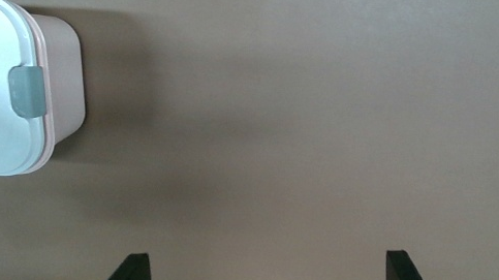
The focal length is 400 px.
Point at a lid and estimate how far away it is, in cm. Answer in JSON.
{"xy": [2, 74], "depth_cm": 49.0}
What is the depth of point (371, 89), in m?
0.652
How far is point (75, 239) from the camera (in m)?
0.738
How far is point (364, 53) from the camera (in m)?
0.640
